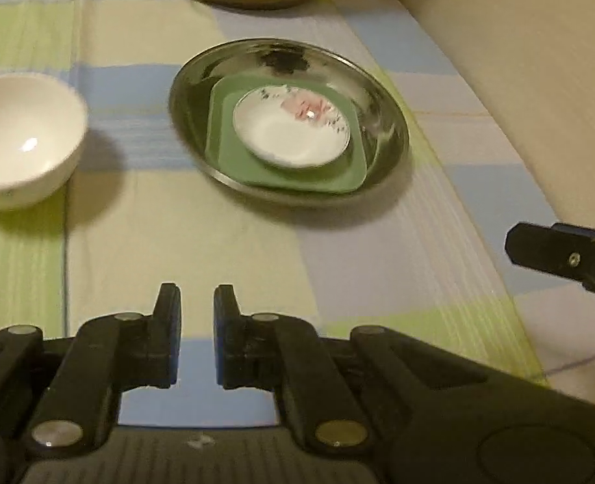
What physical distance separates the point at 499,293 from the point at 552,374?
0.087 metres

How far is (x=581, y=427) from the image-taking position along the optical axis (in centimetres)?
6.3

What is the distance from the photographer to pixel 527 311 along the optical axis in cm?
39.1

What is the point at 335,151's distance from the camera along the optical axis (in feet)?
1.361

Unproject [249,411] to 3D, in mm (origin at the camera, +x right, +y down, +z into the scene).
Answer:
(-27, 108, 297)

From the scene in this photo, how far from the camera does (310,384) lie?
8.0cm

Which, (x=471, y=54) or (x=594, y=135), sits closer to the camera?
(x=594, y=135)

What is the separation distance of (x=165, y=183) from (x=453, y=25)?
0.454 metres

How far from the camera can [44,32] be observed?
459 millimetres

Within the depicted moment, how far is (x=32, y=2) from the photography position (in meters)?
0.486

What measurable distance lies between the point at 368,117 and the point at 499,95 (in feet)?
0.685

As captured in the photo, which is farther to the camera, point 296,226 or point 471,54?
point 471,54

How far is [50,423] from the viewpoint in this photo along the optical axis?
6.0cm

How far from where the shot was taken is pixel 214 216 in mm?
373

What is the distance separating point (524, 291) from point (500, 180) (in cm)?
13.1

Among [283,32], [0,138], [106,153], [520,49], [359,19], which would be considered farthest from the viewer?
[359,19]

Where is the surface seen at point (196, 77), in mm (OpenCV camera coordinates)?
(-91, -150, 421)

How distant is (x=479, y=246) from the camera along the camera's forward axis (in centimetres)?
42.1

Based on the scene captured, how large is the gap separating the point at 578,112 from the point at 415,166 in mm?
192

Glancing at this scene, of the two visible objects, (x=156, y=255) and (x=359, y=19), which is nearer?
(x=156, y=255)

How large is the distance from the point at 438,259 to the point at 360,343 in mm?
322

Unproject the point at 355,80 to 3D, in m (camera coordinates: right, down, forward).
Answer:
(0.062, -0.157, 0.465)

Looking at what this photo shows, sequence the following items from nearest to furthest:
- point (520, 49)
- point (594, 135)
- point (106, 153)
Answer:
point (106, 153) < point (594, 135) < point (520, 49)
